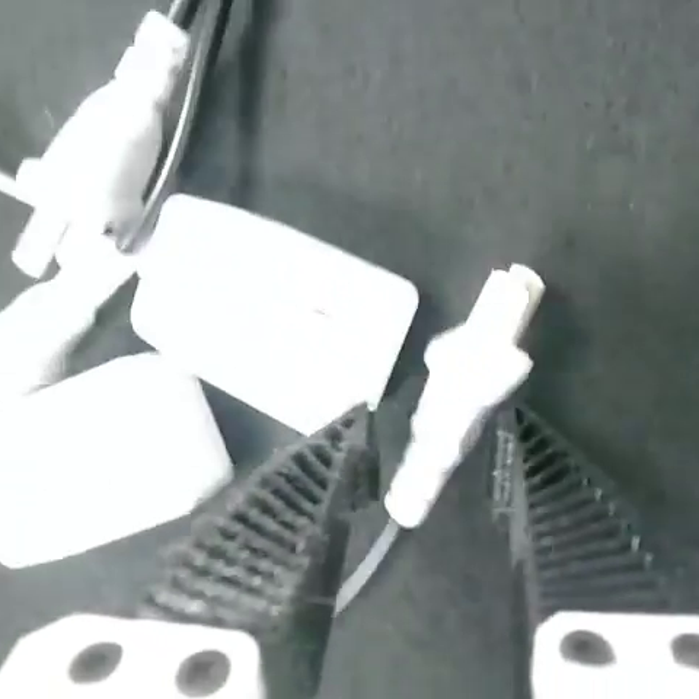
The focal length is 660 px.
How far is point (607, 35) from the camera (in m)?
0.121
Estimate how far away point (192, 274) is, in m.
0.128
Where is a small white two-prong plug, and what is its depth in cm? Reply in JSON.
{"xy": [457, 379], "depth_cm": 11.7}
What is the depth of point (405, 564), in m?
0.141
